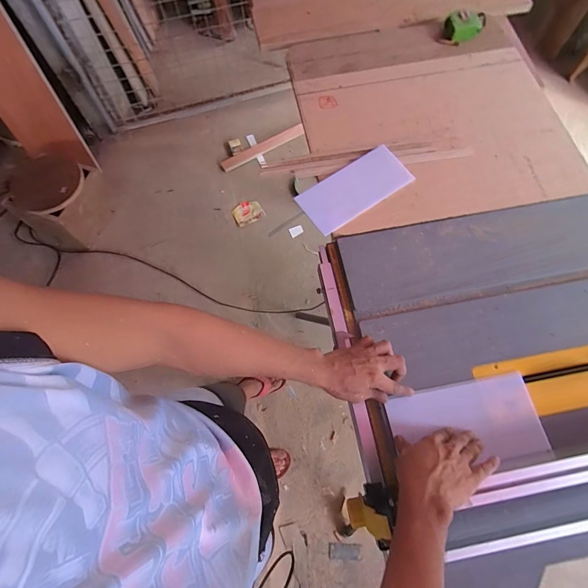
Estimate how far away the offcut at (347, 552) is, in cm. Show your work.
Edge pixels: (328, 551), (361, 551)
Physical size ≈ 11.8 cm
Size in pixels = 361 - 328 = 33 px
Focal length ≈ 350 px
Depth = focal length · physical size / size in pixels = 350 · 11.8 / 33 = 125.2 cm
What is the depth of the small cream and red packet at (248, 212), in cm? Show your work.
Edge pixels: (234, 219), (261, 206)
Physical size ≈ 15.1 cm
Size in pixels = √((261 - 234)² + (219 - 206)²) = 30 px
Depth = focal length · physical size / size in pixels = 350 · 15.1 / 30 = 176.2 cm
